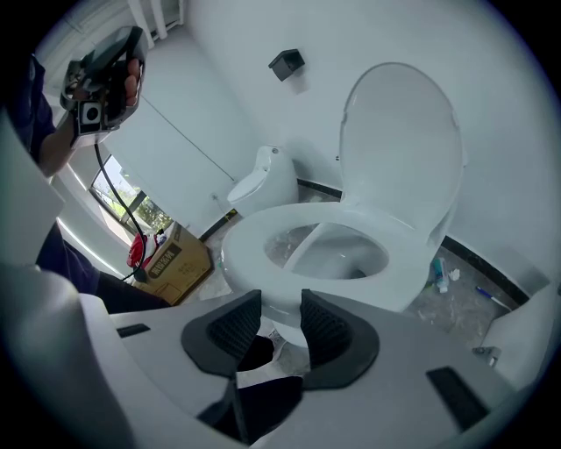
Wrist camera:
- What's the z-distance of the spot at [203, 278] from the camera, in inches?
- 45.2 inches
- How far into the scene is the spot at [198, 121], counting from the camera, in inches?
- 43.0 inches
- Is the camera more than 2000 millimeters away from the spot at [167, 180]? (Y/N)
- N
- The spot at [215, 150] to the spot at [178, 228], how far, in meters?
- 0.958 meters
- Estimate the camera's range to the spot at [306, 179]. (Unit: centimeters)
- 135.5 centimeters
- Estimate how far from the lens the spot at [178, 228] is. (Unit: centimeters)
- 112.3 centimeters
